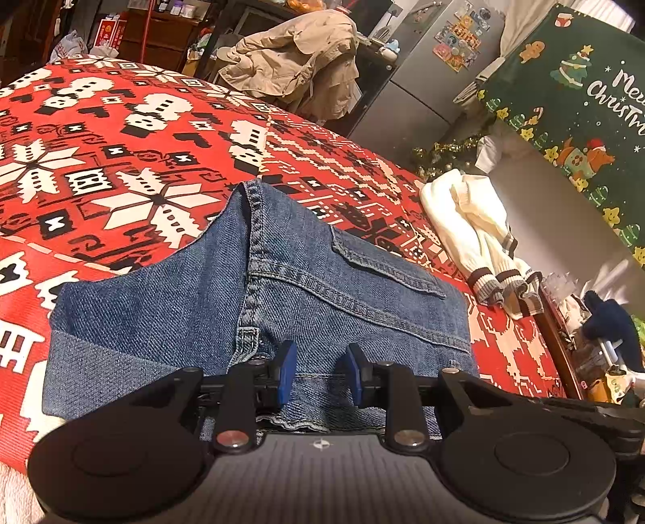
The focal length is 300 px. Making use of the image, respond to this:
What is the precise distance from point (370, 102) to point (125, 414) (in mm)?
1777

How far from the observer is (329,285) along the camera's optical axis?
0.189 m

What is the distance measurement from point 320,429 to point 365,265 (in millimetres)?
131

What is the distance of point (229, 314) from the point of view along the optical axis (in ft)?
0.528

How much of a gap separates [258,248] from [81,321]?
4.54 inches

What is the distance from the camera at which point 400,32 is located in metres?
1.352

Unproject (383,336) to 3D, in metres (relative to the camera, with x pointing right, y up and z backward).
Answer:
(0.040, -0.035, -0.189)

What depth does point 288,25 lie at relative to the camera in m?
0.861

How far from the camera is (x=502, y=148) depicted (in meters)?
1.207

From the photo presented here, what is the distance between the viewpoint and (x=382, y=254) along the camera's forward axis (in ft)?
0.836

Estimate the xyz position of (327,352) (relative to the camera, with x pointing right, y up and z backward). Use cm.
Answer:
(0.3, -3.9, -16.3)

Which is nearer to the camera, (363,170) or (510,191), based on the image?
(363,170)

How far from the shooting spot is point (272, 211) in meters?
0.210

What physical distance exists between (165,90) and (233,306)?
1.236 feet

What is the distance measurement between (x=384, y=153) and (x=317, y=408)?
180.9 centimetres

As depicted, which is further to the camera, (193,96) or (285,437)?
(193,96)

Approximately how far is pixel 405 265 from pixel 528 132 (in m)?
1.256

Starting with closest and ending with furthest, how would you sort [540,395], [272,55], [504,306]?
[540,395], [504,306], [272,55]

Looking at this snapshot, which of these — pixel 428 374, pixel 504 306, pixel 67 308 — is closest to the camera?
pixel 67 308

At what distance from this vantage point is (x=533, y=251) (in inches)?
41.86

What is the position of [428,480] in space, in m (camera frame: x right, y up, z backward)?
(0.021, -0.039, -0.047)

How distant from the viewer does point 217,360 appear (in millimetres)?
141
